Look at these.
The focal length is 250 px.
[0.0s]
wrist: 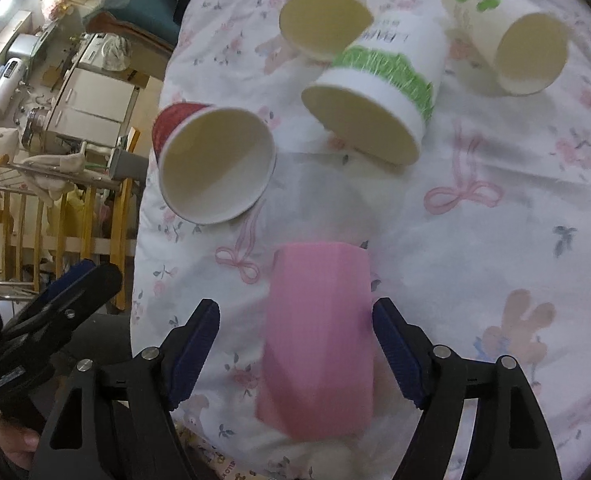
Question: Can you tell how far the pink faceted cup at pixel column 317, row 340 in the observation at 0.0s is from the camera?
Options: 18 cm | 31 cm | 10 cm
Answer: 10 cm

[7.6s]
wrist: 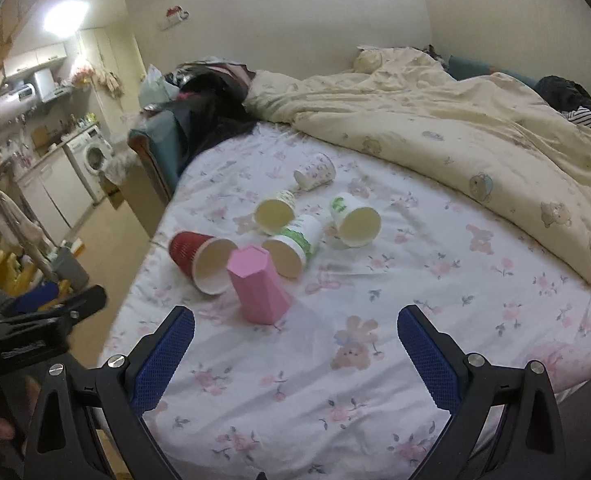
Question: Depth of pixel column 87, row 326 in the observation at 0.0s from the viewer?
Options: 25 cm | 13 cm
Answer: 25 cm

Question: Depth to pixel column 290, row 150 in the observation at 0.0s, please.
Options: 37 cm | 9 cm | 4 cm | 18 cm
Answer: 18 cm

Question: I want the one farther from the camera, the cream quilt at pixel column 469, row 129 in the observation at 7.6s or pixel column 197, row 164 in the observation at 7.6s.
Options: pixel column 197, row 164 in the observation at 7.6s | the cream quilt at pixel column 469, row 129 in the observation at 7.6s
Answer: pixel column 197, row 164 in the observation at 7.6s

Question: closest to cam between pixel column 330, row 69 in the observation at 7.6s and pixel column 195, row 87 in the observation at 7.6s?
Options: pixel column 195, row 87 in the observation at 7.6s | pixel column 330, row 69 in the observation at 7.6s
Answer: pixel column 195, row 87 in the observation at 7.6s

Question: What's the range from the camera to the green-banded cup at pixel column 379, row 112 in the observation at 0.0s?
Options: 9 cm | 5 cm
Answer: 9 cm

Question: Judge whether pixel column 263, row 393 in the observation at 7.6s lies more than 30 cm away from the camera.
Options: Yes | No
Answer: No

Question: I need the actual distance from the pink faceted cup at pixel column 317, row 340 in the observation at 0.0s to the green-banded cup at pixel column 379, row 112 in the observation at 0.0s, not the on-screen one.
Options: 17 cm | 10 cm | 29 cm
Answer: 10 cm

